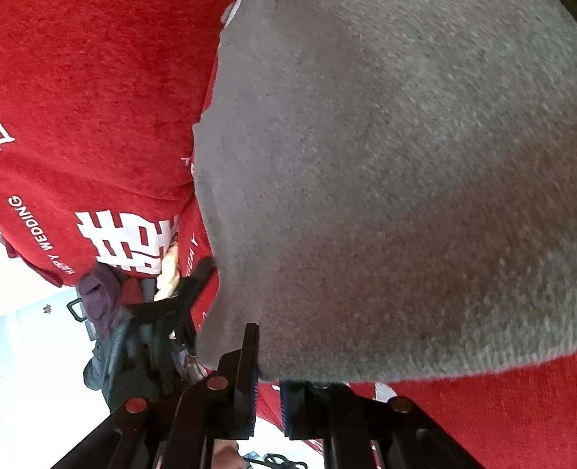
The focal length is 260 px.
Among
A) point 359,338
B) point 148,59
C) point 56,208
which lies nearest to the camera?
point 359,338

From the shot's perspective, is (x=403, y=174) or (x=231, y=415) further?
(x=403, y=174)

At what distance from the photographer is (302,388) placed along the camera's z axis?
0.260 ft

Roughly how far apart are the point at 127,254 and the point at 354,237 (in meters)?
0.696

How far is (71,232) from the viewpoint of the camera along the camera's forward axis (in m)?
0.483

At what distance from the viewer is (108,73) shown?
18.8 centimetres

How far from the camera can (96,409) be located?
5.831 feet

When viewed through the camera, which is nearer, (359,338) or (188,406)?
(188,406)

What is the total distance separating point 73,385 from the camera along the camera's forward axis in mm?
1758

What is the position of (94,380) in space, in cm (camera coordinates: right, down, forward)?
(-68.4, 50.1, 63.7)

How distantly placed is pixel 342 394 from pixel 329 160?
0.096 metres

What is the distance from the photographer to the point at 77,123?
0.745 ft

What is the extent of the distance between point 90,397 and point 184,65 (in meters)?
3.153

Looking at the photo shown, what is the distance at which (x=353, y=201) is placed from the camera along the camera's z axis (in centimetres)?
10.7

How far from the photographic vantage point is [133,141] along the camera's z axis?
298 millimetres

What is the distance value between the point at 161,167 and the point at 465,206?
41.4cm

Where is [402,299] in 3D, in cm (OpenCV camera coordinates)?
(3.6, 1.9, 7.6)

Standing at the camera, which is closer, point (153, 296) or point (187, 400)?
point (187, 400)

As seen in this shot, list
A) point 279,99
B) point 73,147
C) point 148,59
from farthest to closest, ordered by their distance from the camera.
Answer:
1. point 73,147
2. point 148,59
3. point 279,99

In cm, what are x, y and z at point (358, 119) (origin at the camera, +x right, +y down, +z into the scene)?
(2.9, -4.7, 9.8)

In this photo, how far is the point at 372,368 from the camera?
0.074 m

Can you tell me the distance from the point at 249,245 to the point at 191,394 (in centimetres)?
11.6

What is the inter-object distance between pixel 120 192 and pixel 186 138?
18.3cm
